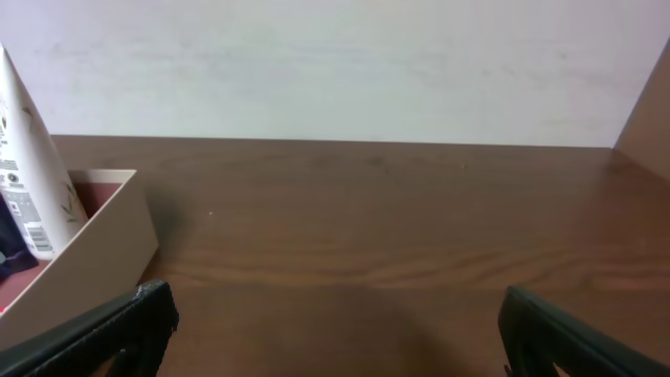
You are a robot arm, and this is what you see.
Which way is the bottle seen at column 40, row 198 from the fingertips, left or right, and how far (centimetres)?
Left 23.7 cm.
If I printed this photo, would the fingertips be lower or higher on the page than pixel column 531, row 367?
Higher.
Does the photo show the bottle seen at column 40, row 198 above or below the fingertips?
Above.
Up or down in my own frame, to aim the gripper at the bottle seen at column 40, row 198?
Down.
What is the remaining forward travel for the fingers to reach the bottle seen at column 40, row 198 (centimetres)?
17.0 cm.
